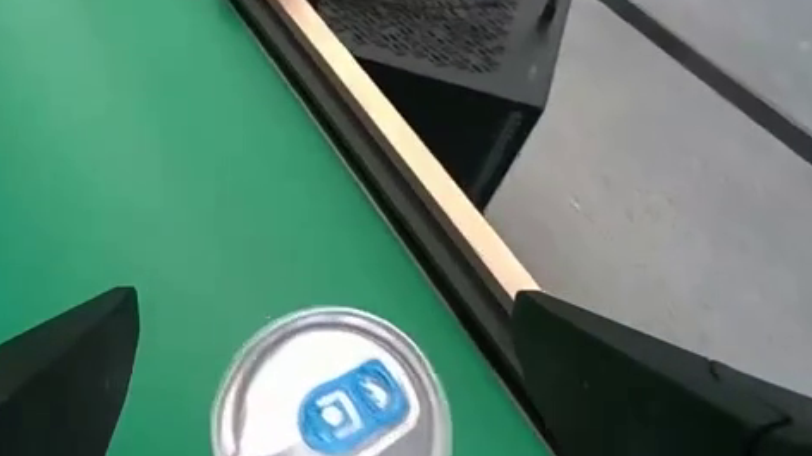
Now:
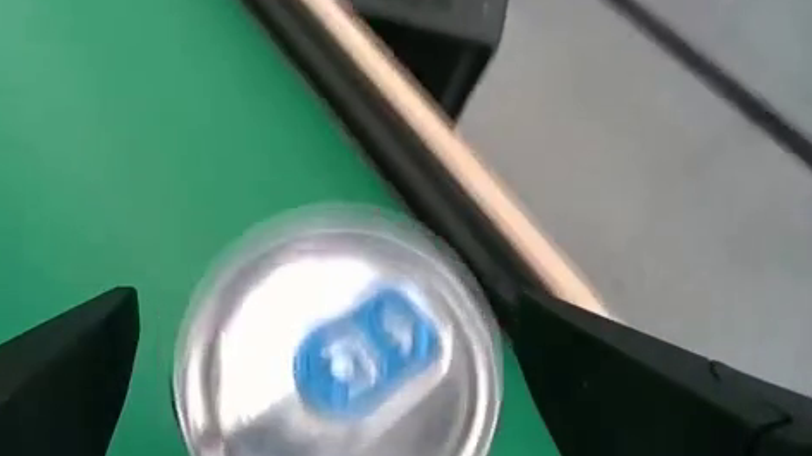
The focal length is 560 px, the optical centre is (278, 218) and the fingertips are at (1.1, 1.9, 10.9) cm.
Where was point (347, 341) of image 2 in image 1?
[338, 397]
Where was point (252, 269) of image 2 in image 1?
[274, 337]
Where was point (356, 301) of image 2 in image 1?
[347, 367]
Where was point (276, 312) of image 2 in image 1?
[288, 371]
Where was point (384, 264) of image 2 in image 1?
[372, 340]
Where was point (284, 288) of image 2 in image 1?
[296, 354]
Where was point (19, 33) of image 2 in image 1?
[98, 102]
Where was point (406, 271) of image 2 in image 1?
[388, 346]
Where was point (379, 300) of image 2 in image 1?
[364, 367]
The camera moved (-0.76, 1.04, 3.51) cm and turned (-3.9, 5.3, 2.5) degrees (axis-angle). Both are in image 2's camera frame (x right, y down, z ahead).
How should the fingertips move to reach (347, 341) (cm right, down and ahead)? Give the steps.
Same point in image 1: (338, 397)
Lens distortion: small
Corrected for the turn = (338, 397) rotated by (3.9, -5.3, -2.5) degrees = (292, 353)
Parallax in x = 292 − 347 = -55 px
Pixels from centre = 292 − 278 = 14 px
Depth = (focal length × move right − pixels from centre × move ahead) / parallax = (560 × (-0.76) − 14 × 3.51) / (-55) = (-425.6 − 49.14) / (-55) = -474.74 / (-55) = 8.6 cm
Right of the camera = (x − centre x) × depth / focal length = (347 − 278) × 8.6 / 560 = 1.1 cm
Down from the camera = (y − centre y) × depth / focal length = (341 − 218) × 8.6 / 560 = 1.9 cm
From the fingertips = (right, down, depth) − fingertips = (1.1, 1.9, 8.6) − (1.1, 1.9, 10.9) = (0.0, 0.0, -2.3) cm
Would closing now pinch that exact spot? yes
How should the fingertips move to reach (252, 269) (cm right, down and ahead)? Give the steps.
Same point in image 1: (274, 337)
Lens distortion: small
Corrected for the turn = (274, 337) rotated by (3.9, -5.3, -2.5) degrees = (227, 299)
Parallax in y = 299 − 269 = 30 px
Pixels from centre = 299 − 218 = 81 px
Depth = (focal length × move down − pixels from centre × move ahead) / parallax = (560 × 1.04 − 81 × 3.51) / 30 = (582.4 − 284.31) / 30 = 298.09 / 30 = 9.9 cm
Right of the camera = (x − centre x) × depth / focal length = (252 − 278) × 9.9 / 560 = -0.5 cm
Down from the camera = (y − centre y) × depth / focal length = (269 − 218) × 9.9 / 560 = 0.9 cm
From the fingertips = (right, down, depth) − fingertips = (-0.5, 0.9, 9.9) − (1.1, 1.9, 10.9) = (-1.6, -1.0, -1.0) cm
Would closing now pinch that exact spot? maybe
